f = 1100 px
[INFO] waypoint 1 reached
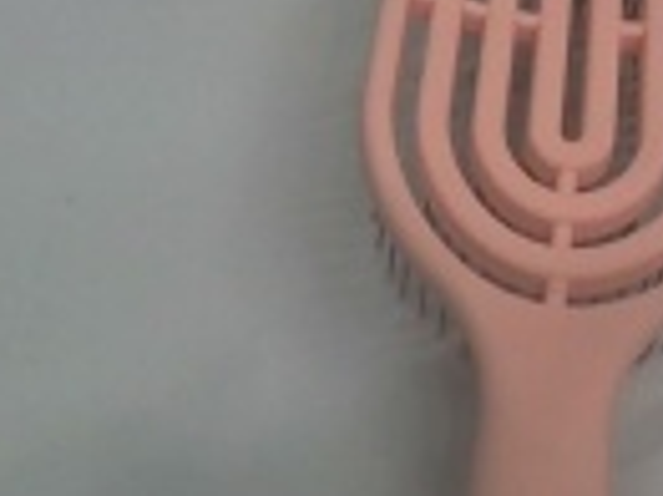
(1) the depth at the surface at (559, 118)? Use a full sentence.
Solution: The surface at (559, 118) appears at a camera distance of 191 mm.
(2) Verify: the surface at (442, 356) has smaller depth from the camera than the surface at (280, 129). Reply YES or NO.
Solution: YES
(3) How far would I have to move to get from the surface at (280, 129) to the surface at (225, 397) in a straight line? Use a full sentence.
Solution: The vector from the surface at (280, 129) to the surface at (225, 397) has a length of 63 mm.
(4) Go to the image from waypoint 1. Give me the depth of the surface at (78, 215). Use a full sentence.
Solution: The surface at (78, 215) has a depth from the camera of 227 mm.
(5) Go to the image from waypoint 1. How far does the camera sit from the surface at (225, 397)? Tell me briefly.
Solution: The surface at (225, 397) sits 201 mm from the camera.
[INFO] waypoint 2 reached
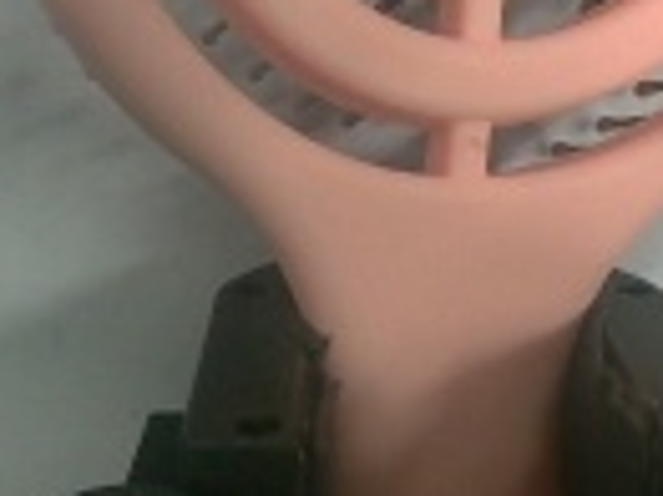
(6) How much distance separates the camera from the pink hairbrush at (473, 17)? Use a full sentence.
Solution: The camera sees the pink hairbrush at (473, 17) at a depth of 70 mm.
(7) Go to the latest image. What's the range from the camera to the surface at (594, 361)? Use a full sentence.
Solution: The camera is separated from the surface at (594, 361) by 75 mm.
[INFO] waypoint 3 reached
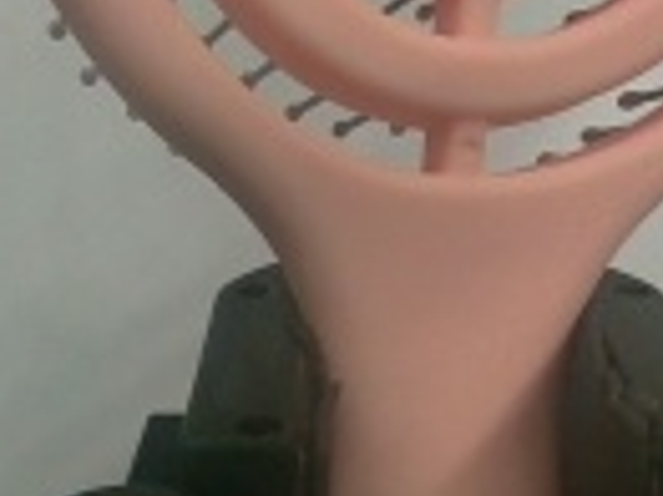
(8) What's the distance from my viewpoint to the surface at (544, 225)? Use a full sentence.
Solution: The camera sees the surface at (544, 225) at a depth of 73 mm.
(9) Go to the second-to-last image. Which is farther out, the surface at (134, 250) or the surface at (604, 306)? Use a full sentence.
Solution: Of the surface at (134, 250) and the surface at (604, 306), the camera is farther from the surface at (134, 250).
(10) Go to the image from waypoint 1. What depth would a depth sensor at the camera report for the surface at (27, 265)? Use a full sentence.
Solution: Along the camera's viewing axis, the surface at (27, 265) is 221 mm out.
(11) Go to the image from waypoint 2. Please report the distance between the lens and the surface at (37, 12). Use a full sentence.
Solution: Measured from the camera, the surface at (37, 12) is 105 mm away.
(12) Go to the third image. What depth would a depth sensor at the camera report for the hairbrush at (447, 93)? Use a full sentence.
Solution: Measured from the camera, the hairbrush at (447, 93) is 69 mm away.
